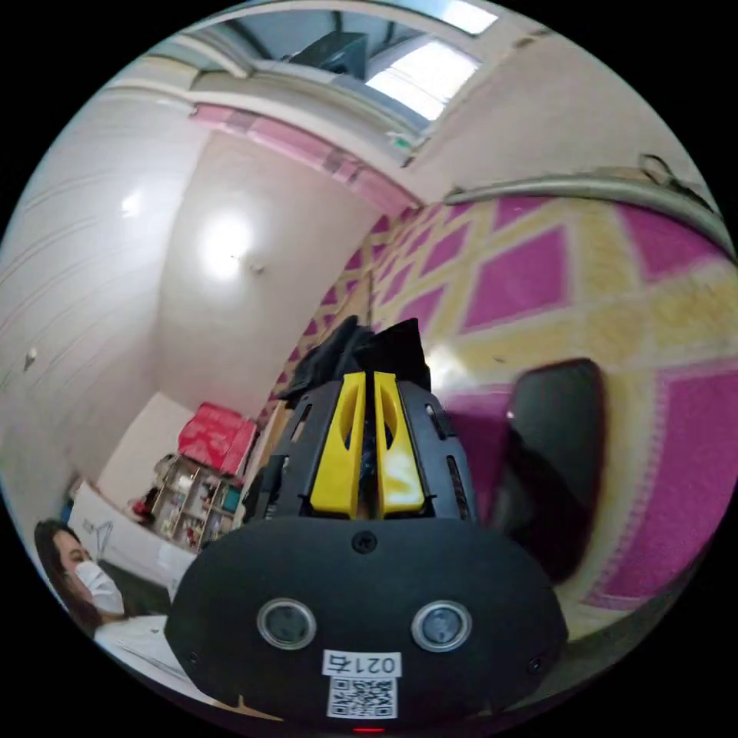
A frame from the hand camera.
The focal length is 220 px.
From where this photo was taken, how far away is the spot at 330,185? A rough figure will do. Say it as you would aloud. one hundred thirty-one centimetres
Let me check the distance from the spot at 211,229 to the spot at 225,512. A rough figure will do. Say it as you would aloud. three hundred twenty-seven centimetres
Compare the depth of the spot at 354,184 and the spot at 225,512. Which is farther? the spot at 225,512
The spot at 247,354 or the spot at 211,229, farther from camera? the spot at 247,354
